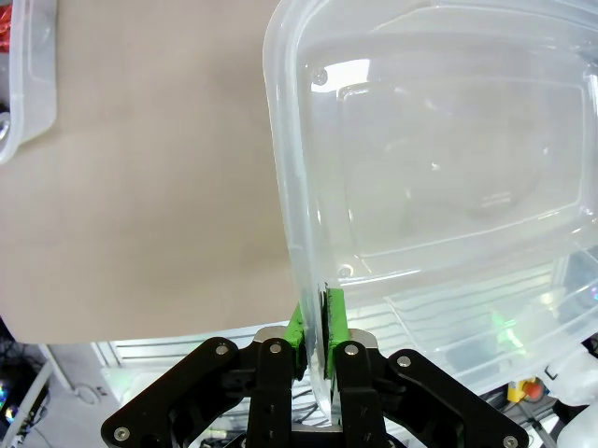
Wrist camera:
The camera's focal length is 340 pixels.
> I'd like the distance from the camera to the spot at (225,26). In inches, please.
11.0 inches
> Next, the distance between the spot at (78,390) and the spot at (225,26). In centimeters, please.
207.8 centimeters
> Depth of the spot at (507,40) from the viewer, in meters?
0.249 meters
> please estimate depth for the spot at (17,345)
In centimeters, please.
135.7 centimeters
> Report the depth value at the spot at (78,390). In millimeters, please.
1521 millimeters
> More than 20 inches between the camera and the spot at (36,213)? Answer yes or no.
no
